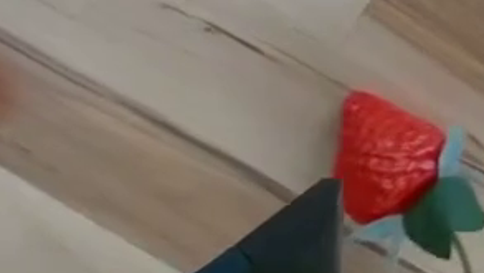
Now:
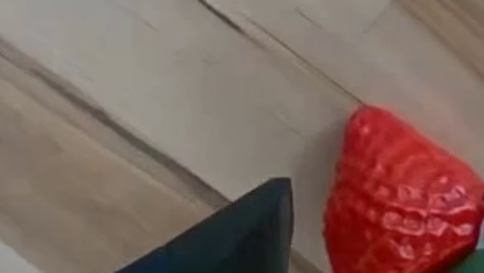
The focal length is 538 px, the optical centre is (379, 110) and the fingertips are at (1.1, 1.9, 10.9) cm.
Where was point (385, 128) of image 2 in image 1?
[368, 104]
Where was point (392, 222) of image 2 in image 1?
[374, 165]
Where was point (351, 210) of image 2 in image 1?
[347, 163]
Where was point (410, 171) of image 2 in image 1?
[386, 130]
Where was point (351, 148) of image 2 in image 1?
[346, 122]
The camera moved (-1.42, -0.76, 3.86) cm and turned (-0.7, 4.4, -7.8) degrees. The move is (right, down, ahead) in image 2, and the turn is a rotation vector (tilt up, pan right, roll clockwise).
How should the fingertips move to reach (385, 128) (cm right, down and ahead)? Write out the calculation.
Same point in image 1: (368, 104)
Lens distortion: small
Without the rotation = (368, 104) rotated by (0.7, -4.4, 7.8) degrees = (328, 93)
Parallax in x = 328 − 385 = -57 px
Pixels from centre = 328 − 379 = -51 px
Depth = (focal length × move right − pixels from centre × move ahead) / parallax = (538 × (-1.42) − (-51) × 3.86) / (-57) = (-763.96 − (-196.86)) / (-57) = -567.1 / (-57) = 9.9 cm
Right of the camera = (x − centre x) × depth / focal length = (385 − 379) × 9.9 / 538 = 0.1 cm
Down from the camera = (y − centre y) × depth / focal length = (128 − 110) × 9.9 / 538 = 0.3 cm
From the fingertips = (right, down, depth) − fingertips = (0.1, 0.3, 9.9) − (1.1, 1.9, 10.9) = (-1.0, -1.6, -1.0) cm
Would the fingertips close on that exact spot? maybe
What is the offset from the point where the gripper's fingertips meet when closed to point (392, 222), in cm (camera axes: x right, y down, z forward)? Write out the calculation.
Same point in image 1: (374, 165)
Lens distortion: small
Without the rotation = (374, 165) rotated by (0.7, -4.4, 7.8) degrees = (326, 155)
Parallax in y = 155 − 222 = -67 px
Pixels from centre = 155 − 110 = 45 px
Depth = (focal length × move down − pixels from centre × move ahead) / parallax = (538 × (-0.76) − 45 × 3.86) / (-67) = (-408.88 − 173.7) / (-67) = -582.58 / (-67) = 8.7 cm
Right of the camera = (x − centre x) × depth / focal length = (392 − 379) × 8.7 / 538 = 0.2 cm
Down from the camera = (y − centre y) × depth / focal length = (222 − 110) × 8.7 / 538 = 1.8 cm
From the fingertips = (right, down, depth) − fingertips = (0.2, 1.8, 8.7) − (1.1, 1.9, 10.9) = (-0.9, -0.1, -2.2) cm
Would the fingertips close on that exact spot? yes
